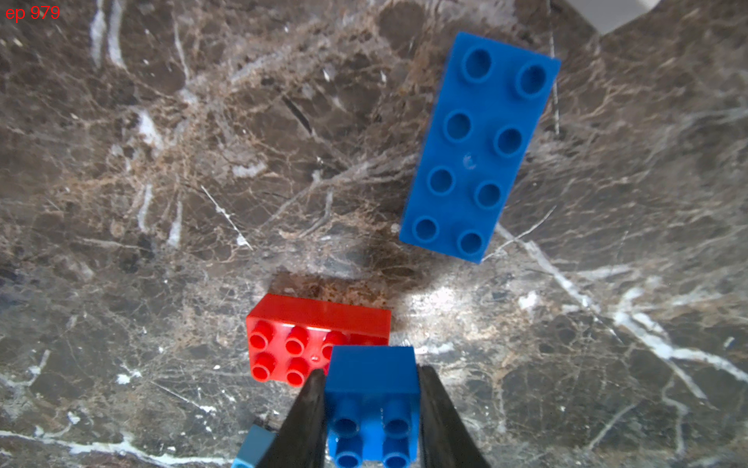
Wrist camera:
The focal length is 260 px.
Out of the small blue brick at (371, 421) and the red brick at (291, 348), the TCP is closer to the small blue brick.
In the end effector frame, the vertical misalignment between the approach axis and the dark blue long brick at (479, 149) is 3 in up.
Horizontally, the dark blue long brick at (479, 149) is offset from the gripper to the right.
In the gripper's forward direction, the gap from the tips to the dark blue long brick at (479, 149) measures 1 in.
